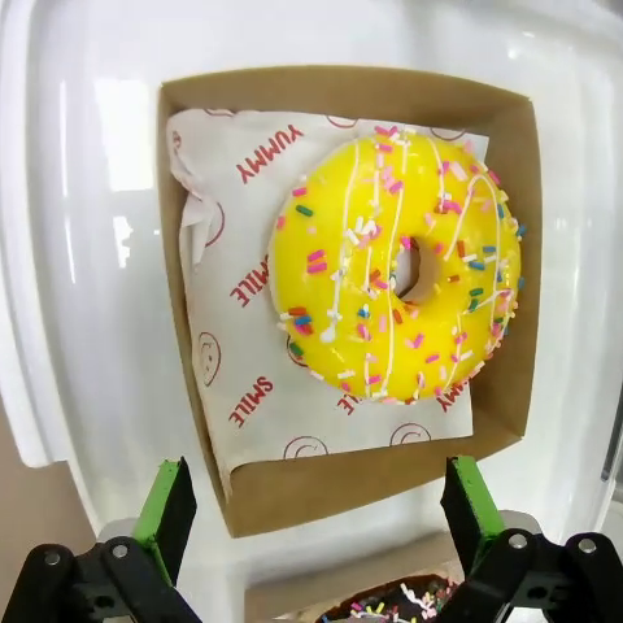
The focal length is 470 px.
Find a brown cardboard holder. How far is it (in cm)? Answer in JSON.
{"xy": [277, 493], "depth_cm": 15.9}
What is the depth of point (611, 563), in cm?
7.9
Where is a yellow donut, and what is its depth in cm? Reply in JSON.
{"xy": [392, 191], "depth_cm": 13.4}
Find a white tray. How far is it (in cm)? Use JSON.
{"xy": [66, 74], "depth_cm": 11.0}
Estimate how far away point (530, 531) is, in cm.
9.4
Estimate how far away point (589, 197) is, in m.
0.217
